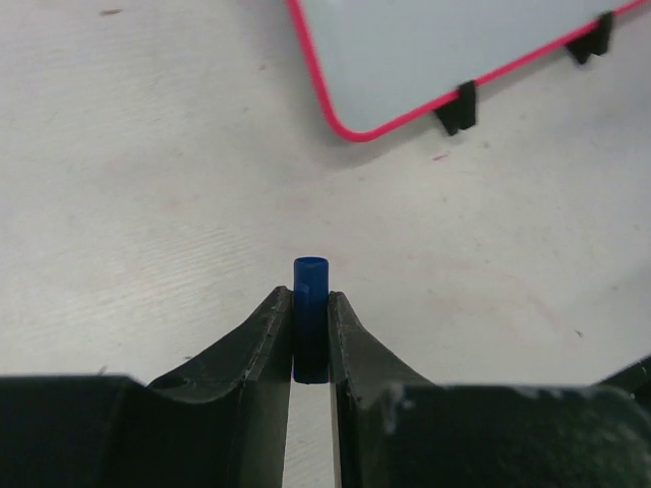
Point <466, 173> vs point <383, 362>, which is nearer the lens?
point <383, 362>

Point <504, 174> vs point <213, 357>, which is nearer the lens?
point <213, 357>

Point <161, 237> vs point <259, 428>, which is nearer the lens?
point <259, 428>

I want to know how far point <53, 342> is from the camera. Use centimetres. Roughly is fine.
24

